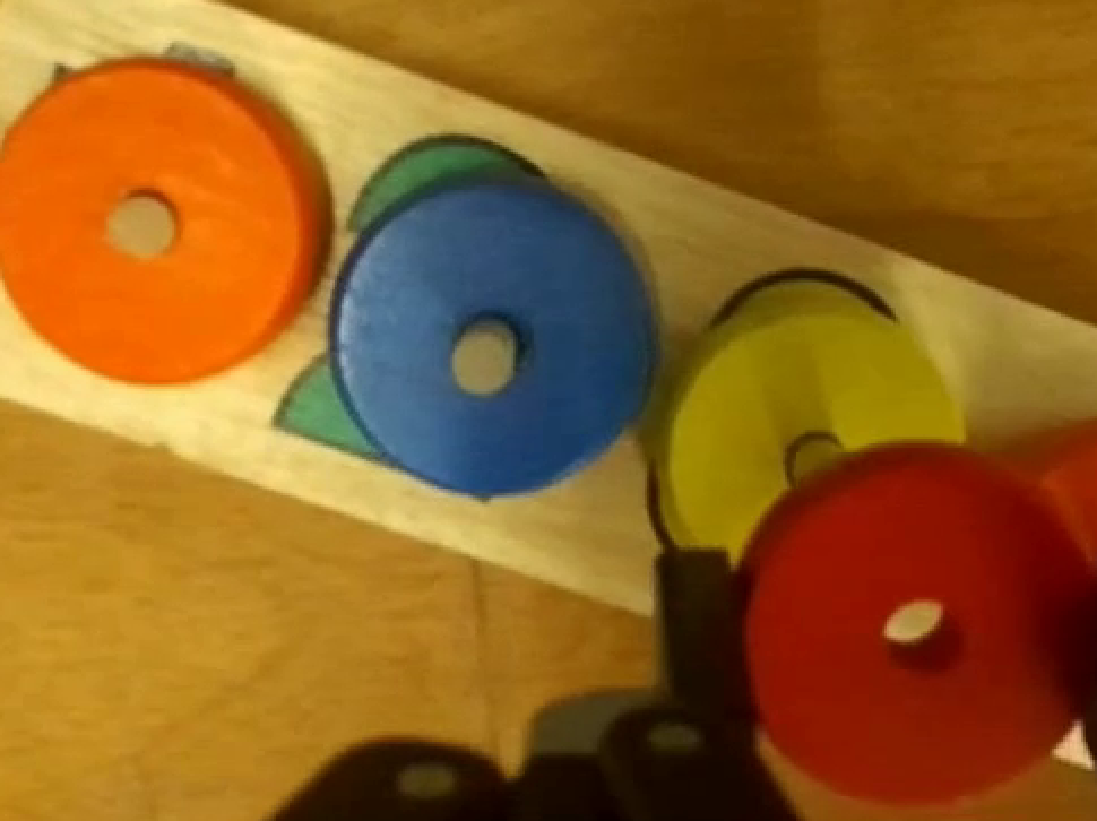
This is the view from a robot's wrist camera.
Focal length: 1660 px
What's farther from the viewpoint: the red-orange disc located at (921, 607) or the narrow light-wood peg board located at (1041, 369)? the narrow light-wood peg board
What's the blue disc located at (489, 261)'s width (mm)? around 37 mm
